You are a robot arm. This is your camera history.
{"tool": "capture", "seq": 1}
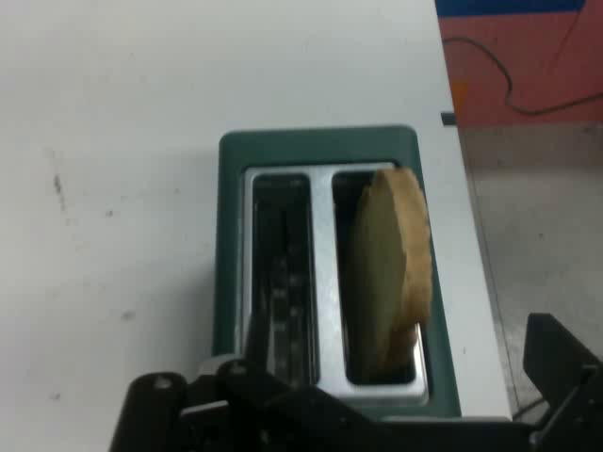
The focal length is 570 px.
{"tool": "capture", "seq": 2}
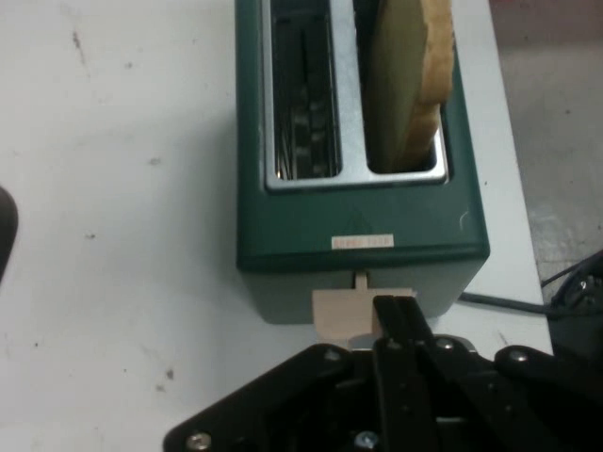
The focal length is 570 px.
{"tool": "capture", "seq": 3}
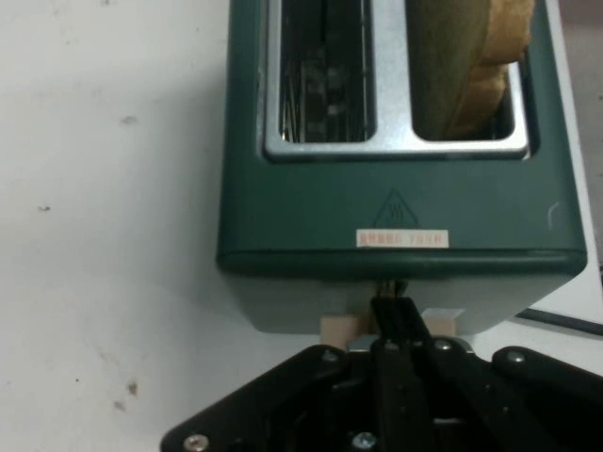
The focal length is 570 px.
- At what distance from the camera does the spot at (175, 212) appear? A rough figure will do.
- 37 centimetres
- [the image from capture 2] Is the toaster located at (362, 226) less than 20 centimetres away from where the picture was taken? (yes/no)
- no
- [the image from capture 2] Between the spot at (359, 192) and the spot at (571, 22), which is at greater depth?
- the spot at (571, 22)
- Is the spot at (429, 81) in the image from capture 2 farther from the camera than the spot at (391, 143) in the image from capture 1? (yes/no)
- no
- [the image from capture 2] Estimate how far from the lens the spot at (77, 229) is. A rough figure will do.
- 46 centimetres
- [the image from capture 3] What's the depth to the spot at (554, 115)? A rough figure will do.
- 20 centimetres
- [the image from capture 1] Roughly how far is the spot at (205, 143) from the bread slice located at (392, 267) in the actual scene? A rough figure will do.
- 32 centimetres
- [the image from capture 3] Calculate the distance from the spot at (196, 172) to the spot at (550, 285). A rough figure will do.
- 24 centimetres
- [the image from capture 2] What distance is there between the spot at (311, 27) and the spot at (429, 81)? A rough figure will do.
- 13 centimetres
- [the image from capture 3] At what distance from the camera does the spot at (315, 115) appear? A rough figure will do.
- 29 centimetres
